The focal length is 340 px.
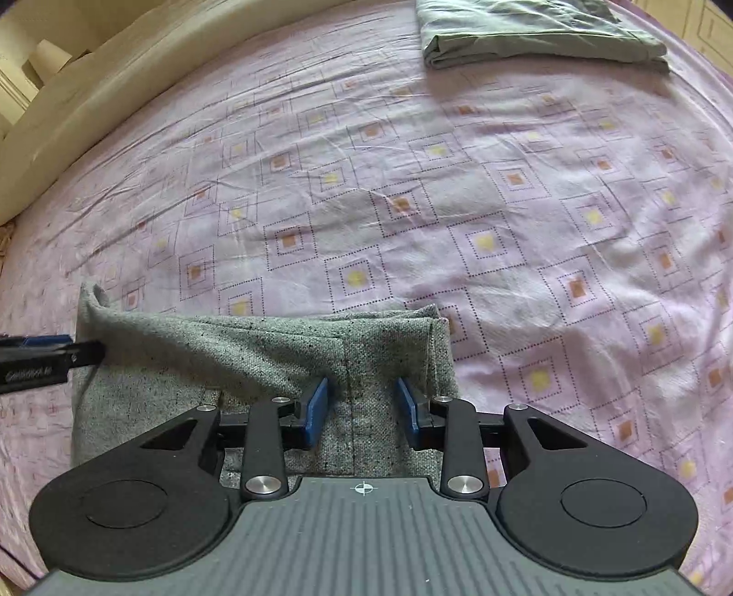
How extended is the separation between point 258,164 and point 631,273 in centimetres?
29.5

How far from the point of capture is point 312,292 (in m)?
0.209

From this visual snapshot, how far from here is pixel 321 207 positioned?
0.230 metres

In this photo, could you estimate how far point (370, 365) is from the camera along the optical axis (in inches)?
5.57

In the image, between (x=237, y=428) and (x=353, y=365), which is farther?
(x=353, y=365)

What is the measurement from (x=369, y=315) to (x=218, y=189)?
0.189 meters

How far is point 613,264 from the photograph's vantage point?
0.165 metres

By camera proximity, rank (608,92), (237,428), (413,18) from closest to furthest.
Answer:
(237,428) < (608,92) < (413,18)

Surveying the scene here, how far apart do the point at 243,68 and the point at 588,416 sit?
20.96 inches

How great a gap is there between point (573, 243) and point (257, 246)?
0.211 m

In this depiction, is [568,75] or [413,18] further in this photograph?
[413,18]

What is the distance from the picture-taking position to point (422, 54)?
27.8cm

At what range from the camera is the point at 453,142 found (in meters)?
0.225

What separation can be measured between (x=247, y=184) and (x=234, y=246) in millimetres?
62

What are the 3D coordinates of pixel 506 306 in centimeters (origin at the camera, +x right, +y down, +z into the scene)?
(7.7, 0.0, 17.2)

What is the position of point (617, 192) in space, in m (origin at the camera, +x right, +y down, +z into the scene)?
(0.176, -0.079, 0.179)

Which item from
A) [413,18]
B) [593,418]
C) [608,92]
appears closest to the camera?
[593,418]

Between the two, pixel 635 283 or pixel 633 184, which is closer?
pixel 635 283

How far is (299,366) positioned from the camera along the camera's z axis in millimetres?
149

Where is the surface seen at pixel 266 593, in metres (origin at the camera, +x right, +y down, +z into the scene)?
(-0.013, 0.039, 0.033)

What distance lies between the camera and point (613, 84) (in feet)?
0.697

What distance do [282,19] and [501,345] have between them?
570 millimetres

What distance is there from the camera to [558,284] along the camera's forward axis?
16.8 cm
